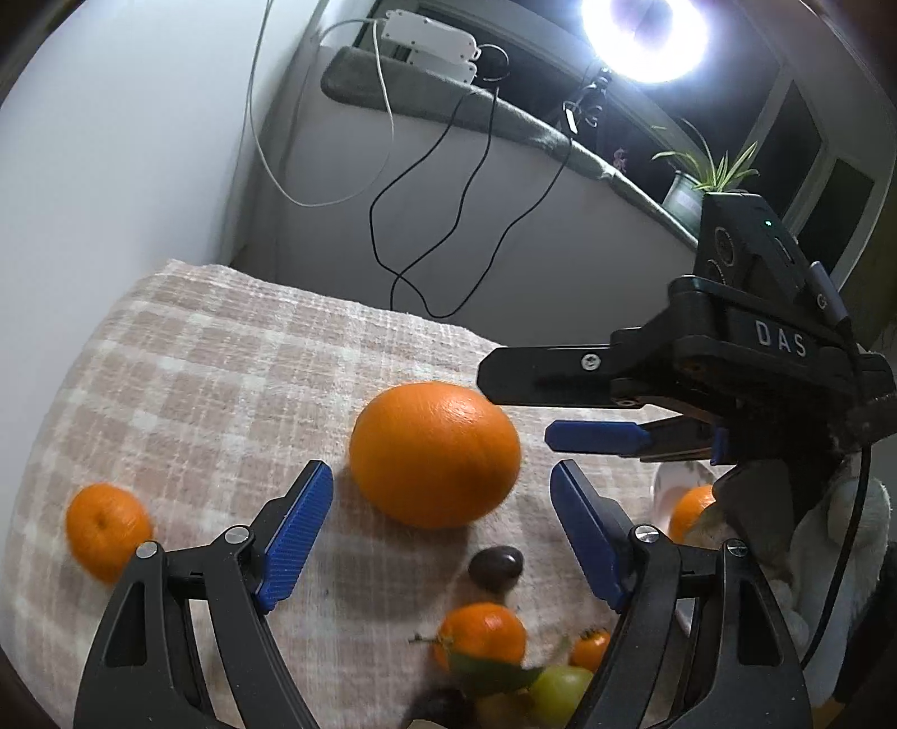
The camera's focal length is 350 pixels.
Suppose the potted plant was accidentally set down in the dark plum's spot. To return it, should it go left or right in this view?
Right.

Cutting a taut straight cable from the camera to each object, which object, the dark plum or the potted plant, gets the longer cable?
The potted plant.

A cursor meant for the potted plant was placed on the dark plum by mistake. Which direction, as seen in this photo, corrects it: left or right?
Right.

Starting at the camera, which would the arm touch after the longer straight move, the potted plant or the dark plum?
The potted plant.

